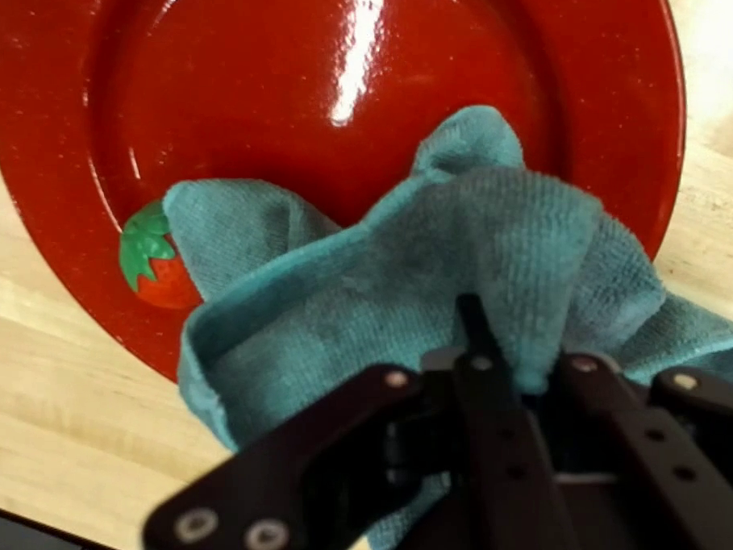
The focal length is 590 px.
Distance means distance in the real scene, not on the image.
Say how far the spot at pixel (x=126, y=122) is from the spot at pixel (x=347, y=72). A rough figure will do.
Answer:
roughly 9 centimetres
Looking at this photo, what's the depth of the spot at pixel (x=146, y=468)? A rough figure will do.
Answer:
Somewhere near 36 centimetres.
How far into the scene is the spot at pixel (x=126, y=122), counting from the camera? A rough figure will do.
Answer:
It's 24 centimetres away.
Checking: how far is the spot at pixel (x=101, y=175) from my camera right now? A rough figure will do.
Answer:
I'd say 25 centimetres.
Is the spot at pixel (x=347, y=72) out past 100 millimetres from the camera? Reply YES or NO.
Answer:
YES.
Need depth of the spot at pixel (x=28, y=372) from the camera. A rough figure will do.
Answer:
That's 34 centimetres.
